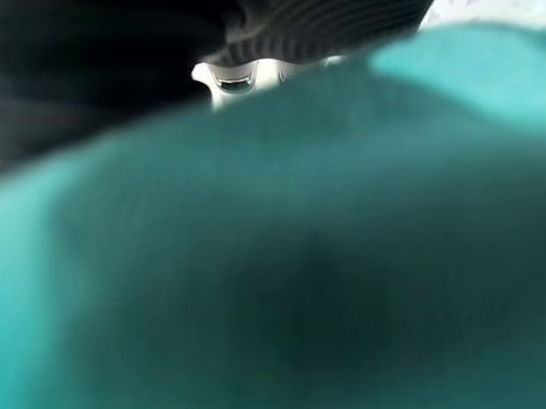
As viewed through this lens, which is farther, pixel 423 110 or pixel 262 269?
pixel 423 110

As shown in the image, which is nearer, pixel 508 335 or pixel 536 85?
pixel 508 335

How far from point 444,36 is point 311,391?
8.6 cm

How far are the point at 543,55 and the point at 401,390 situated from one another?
8.0cm

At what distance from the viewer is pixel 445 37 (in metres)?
0.084

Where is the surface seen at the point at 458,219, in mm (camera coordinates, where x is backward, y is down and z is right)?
(-52, 2, 28)

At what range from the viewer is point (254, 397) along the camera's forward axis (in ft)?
0.131

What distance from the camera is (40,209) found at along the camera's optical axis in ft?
0.200

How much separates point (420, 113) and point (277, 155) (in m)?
0.031

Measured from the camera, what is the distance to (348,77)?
78 mm

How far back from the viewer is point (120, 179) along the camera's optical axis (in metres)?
0.062

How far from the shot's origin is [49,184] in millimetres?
65

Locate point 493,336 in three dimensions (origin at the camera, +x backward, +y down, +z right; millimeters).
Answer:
(-42, 17, 28)

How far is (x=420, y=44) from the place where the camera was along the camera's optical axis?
0.263ft

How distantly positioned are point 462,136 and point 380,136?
0.048 ft

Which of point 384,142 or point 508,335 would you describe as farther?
point 384,142

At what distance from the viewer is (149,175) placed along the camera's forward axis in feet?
0.200

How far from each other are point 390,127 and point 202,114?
0.127ft

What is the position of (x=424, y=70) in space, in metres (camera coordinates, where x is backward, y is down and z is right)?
(-0.075, -0.028, 0.032)

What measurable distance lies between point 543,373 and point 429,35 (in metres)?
0.074

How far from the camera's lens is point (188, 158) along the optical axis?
0.063 m
